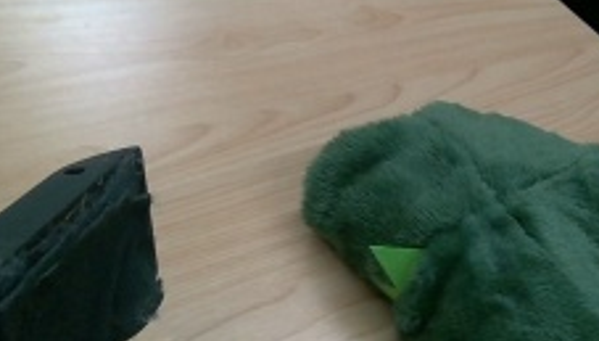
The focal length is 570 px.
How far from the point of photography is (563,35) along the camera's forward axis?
1.377ft

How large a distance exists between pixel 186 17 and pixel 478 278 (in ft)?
0.754

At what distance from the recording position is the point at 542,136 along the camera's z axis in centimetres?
24.0

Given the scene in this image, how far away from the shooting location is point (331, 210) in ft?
0.761

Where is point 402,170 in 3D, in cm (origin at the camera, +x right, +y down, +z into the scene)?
(4.1, 0.0, 22.2)

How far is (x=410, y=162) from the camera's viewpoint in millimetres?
224

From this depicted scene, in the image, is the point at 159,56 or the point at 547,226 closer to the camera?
the point at 547,226

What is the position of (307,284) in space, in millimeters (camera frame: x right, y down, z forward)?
(4, 46, 237)

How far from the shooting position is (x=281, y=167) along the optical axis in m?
0.275

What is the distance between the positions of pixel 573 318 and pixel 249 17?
0.252m

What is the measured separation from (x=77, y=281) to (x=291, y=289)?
16.6 centimetres

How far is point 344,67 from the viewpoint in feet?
1.104

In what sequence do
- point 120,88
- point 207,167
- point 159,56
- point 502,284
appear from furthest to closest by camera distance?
point 159,56 > point 120,88 > point 207,167 > point 502,284

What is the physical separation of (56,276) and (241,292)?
164mm

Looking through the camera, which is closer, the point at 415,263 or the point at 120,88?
the point at 415,263

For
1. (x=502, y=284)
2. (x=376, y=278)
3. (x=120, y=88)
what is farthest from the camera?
(x=120, y=88)

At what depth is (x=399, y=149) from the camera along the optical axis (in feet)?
0.749

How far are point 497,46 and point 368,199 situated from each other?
0.735ft

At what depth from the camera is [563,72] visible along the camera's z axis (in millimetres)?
385

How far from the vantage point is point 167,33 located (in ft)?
1.069

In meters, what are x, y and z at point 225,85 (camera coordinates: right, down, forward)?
(-0.037, -0.044, 0.306)

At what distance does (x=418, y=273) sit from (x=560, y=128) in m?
0.192

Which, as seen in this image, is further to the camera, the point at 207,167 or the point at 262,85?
the point at 262,85
